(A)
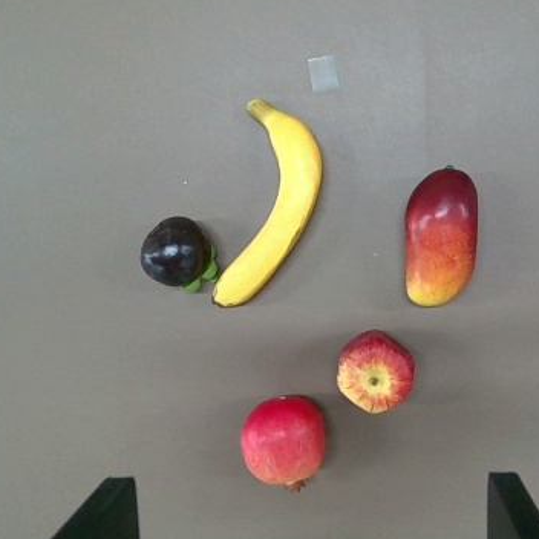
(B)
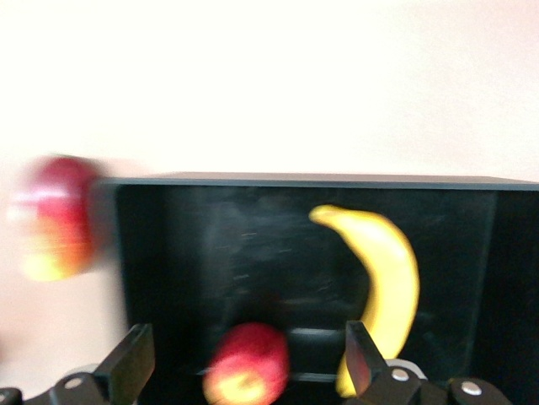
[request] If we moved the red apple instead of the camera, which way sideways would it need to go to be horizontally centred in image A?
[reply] Left
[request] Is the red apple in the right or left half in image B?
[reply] Left
